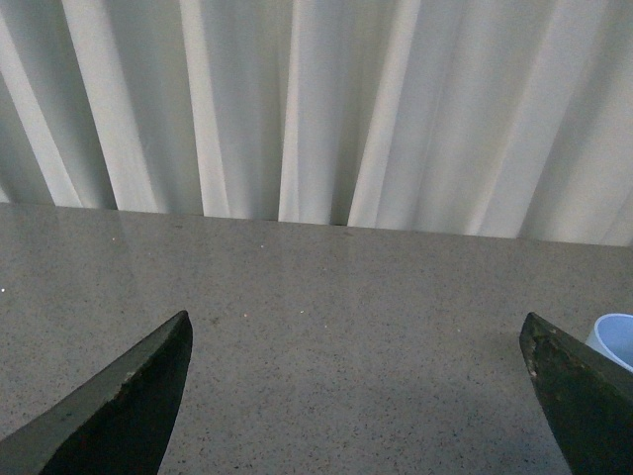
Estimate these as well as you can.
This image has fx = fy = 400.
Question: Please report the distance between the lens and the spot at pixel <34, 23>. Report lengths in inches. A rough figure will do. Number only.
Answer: 22

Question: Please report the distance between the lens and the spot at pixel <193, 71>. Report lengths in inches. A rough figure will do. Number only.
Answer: 21

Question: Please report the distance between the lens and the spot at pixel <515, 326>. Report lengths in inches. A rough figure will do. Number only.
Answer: 19

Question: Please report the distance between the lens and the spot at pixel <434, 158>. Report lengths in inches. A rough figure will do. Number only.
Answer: 24

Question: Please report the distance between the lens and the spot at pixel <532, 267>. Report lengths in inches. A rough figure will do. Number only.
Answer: 23

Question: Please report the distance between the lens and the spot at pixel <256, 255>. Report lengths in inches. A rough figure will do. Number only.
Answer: 24

